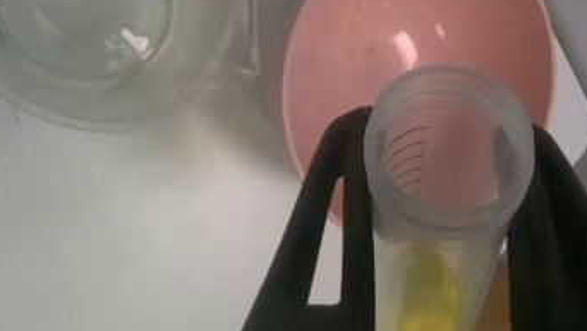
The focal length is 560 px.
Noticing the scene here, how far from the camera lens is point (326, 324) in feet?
0.26

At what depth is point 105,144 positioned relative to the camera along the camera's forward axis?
0.895 feet

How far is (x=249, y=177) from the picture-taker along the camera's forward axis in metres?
0.30

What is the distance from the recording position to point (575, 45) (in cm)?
35.3

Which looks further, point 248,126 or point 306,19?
point 248,126

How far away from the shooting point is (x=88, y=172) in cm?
27.2

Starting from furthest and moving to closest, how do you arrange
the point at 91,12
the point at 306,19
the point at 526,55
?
the point at 526,55 → the point at 91,12 → the point at 306,19

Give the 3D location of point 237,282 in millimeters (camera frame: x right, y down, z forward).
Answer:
(-29, 63, 312)

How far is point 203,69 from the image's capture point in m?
0.28

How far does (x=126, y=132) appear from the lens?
0.899ft

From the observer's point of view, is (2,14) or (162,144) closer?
(2,14)

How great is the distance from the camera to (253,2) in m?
0.28

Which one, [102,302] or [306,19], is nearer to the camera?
[306,19]

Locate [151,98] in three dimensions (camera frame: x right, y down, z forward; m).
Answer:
(-0.064, -0.031, 0.275)

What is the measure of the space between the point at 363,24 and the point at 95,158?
0.14 metres

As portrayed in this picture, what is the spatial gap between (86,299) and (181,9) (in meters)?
0.14

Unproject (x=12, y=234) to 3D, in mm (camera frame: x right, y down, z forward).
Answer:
(-120, 30, 267)

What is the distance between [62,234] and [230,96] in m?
0.10

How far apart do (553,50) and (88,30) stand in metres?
0.22

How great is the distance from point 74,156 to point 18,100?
32 mm

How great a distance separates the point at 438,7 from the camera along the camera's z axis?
0.936ft

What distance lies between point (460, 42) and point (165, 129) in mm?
160

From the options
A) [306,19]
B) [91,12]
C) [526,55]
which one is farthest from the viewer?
[526,55]
